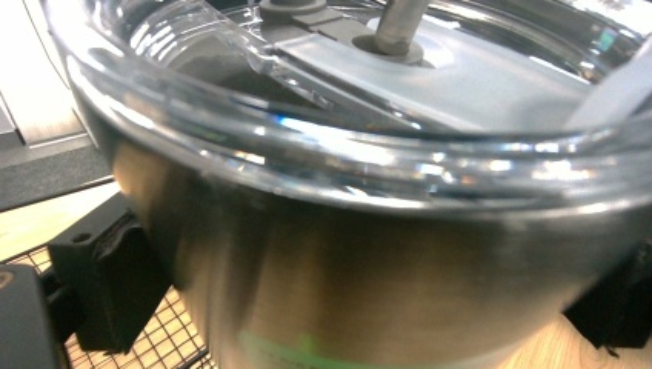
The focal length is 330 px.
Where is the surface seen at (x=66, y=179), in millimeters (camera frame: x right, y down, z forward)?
(-1006, -22, 1283)

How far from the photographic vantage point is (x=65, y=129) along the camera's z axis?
1.538 m

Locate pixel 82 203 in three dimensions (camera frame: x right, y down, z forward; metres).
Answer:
(-0.287, 0.022, 0.390)

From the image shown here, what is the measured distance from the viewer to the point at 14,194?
1.186 meters

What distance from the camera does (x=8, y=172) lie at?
4.177 ft

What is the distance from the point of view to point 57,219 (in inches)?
14.53

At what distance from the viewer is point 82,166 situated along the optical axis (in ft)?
4.439

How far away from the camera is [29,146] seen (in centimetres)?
141.4

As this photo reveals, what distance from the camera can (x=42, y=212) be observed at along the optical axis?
0.373 m

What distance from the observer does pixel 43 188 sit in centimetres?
123.0

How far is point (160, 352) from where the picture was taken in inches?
10.85

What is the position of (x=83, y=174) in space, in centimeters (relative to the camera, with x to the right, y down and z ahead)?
(-96.3, -4.1, 131.5)
